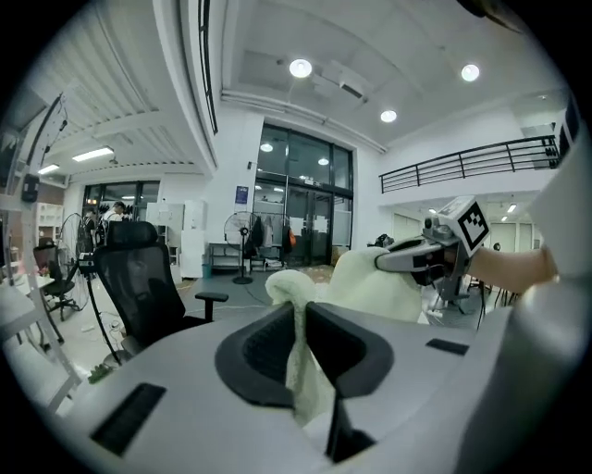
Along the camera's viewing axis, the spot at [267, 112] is 3.1 metres out.
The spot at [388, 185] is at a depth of 4.3 metres.
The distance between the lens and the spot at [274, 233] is 3.6 metres.
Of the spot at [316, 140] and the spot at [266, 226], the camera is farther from the spot at [316, 140].
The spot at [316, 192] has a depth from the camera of 4.1 metres.
